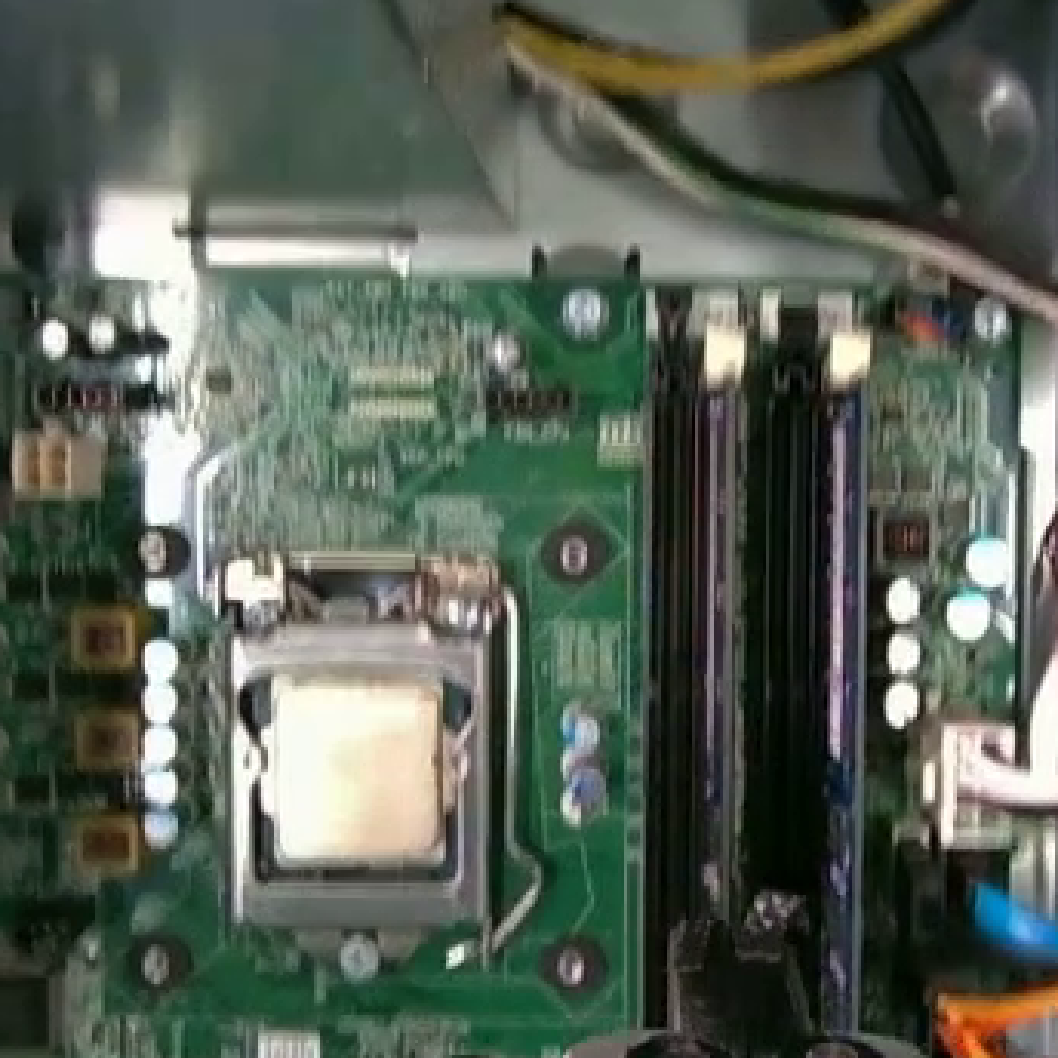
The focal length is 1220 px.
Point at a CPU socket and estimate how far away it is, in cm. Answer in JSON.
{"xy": [364, 647], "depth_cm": 21.3}
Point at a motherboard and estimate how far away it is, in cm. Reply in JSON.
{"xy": [241, 693], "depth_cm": 21.2}
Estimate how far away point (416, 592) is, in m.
0.216
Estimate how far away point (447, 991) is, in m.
0.220
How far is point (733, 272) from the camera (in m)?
0.226
